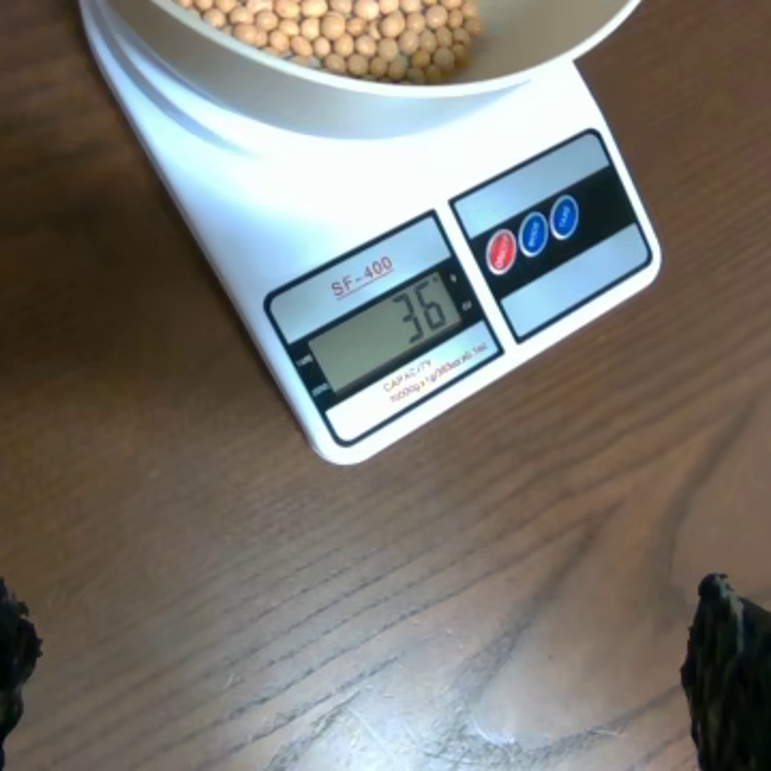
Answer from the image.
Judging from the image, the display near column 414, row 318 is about 5.0 cm long.
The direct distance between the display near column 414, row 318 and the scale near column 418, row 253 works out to 2.2 cm.
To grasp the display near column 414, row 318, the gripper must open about 1.8 cm.
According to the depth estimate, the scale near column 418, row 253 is 23.2 cm from the camera.
